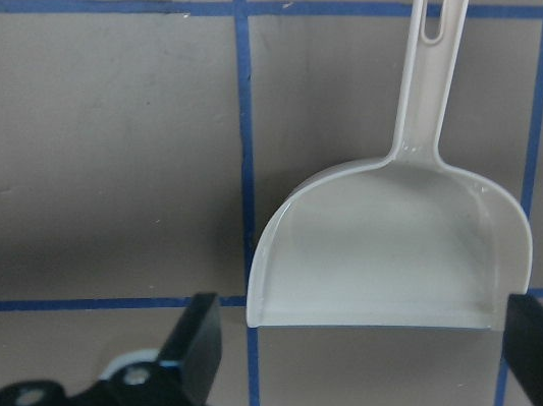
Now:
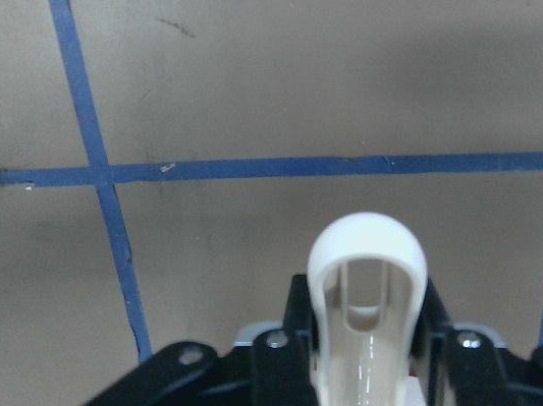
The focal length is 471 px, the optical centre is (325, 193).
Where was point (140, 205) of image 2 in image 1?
[263, 32]
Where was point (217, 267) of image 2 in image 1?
[312, 83]
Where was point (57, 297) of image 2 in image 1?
[191, 105]
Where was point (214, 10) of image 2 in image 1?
out of view
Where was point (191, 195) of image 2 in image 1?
[300, 27]
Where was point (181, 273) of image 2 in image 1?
[286, 87]
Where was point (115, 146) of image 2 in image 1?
out of view
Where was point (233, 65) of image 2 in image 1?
out of view
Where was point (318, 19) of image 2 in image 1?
out of view
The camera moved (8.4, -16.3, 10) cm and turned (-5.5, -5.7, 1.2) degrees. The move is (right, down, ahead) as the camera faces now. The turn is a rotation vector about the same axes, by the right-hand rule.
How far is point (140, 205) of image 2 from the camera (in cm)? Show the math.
Same point in image 1: (263, 32)
Lens distortion: small
Without the rotation = (263, 32) rotated by (5.5, 5.7, -1.2) degrees = (305, -18)
Parallax in y = -18 - 205 = -223 px
Pixels from centre = -18 - 193 = -211 px
Depth = (focal length * move down - pixels from centre * move ahead) / parallax = (471 * (-16.3) - (-211) * 10) / (-223) = (-7677.3 - (-2110)) / (-223) = -5567.3 / (-223) = 25.0 cm
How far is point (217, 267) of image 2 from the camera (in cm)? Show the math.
Same point in image 1: (312, 83)
Lens distortion: small
Without the rotation = (312, 83) rotated by (5.5, 5.7, -1.2) degrees = (356, 34)
Parallax in y = 34 - 267 = -233 px
Pixels from centre = 34 - 193 = -159 px
Depth = (focal length * move down - pixels from centre * move ahead) / parallax = (471 * (-16.3) - (-159) * 10) / (-233) = (-7677.3 - (-1590)) / (-233) = -6087.3 / (-233) = 26.1 cm
